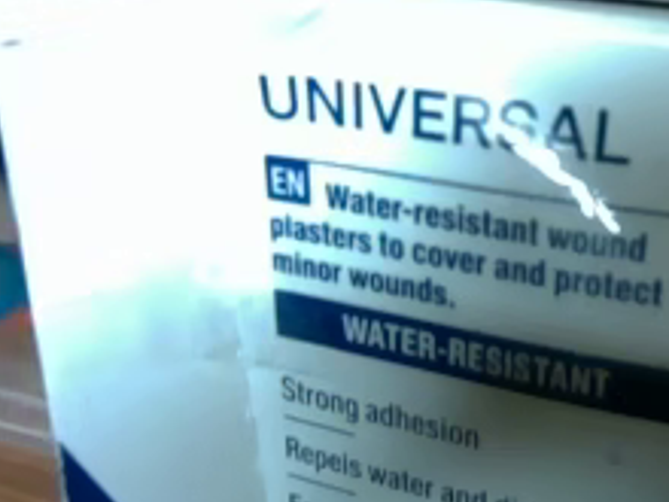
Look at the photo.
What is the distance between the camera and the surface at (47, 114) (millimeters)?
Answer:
68 millimeters
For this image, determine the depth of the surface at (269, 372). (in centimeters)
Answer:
6.7 centimeters
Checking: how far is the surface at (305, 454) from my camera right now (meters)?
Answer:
0.068 meters
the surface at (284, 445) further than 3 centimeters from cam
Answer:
yes
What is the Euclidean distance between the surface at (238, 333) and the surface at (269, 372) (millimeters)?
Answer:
3 millimeters
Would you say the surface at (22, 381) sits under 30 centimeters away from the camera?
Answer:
no
